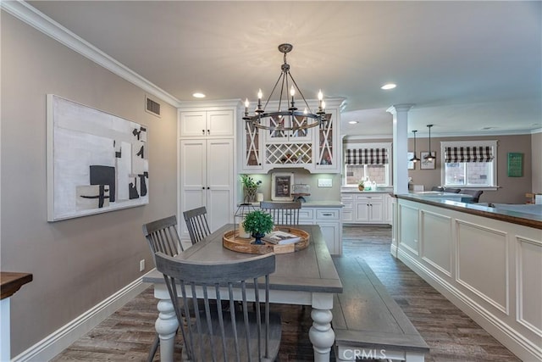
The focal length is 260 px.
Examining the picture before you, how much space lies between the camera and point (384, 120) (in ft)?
17.5

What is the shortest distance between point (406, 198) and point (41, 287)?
4.23 meters

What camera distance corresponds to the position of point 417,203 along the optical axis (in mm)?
3512

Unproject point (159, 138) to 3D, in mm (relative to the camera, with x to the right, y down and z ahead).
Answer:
(-1490, -567, 3414)

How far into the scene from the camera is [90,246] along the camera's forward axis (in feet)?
7.50

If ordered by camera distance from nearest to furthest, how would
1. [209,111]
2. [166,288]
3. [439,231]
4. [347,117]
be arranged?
1. [166,288]
2. [439,231]
3. [209,111]
4. [347,117]

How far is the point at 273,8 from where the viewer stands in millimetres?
1686

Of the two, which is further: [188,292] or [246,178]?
[246,178]

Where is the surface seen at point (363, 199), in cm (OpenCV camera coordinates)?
(240, 48, 661)

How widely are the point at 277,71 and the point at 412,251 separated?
10.2ft

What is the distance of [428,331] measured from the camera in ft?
7.19

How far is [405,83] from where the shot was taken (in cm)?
308

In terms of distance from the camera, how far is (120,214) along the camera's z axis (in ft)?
8.75

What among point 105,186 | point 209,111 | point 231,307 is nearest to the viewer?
point 231,307

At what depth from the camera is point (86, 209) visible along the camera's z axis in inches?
86.2

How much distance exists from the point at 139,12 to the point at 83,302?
7.75ft

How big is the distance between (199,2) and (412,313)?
10.4 feet

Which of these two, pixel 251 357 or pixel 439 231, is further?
pixel 439 231

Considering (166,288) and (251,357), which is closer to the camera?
(251,357)

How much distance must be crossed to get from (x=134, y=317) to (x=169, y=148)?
216 cm

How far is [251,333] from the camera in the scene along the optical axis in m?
1.42

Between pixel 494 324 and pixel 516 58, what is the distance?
95.1 inches

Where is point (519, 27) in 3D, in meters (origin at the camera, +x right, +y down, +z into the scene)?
(1.87, -1.15, 1.92)
